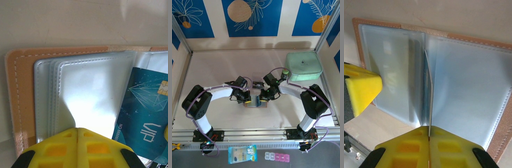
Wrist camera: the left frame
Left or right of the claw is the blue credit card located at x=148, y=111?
My answer: right.
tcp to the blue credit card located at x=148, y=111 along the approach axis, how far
Roughly 1.9 centimeters.
